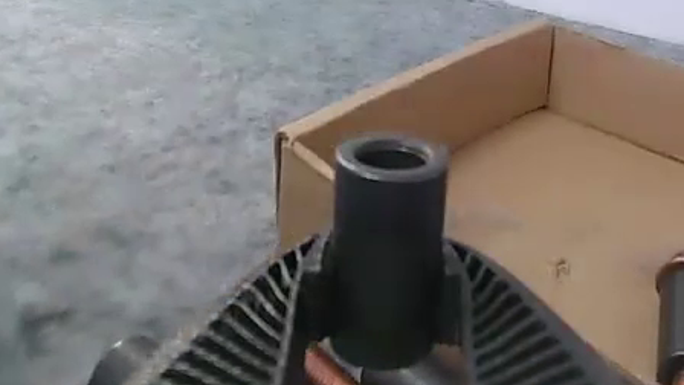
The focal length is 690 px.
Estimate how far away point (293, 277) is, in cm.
10.7
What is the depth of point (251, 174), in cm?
25.3
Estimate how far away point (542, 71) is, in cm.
30.2
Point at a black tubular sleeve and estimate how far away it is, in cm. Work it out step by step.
Position in the image: (390, 210)
Endpoints: (379, 369), (388, 135)
Apparent span = sqrt((388 - 379)^2 + (369 - 135)^2) = 234 px
Physical span ≈ 3.8 cm
Depth = focal length * physical span / apparent span = 690 * 3.8 / 234 = 11.2 cm
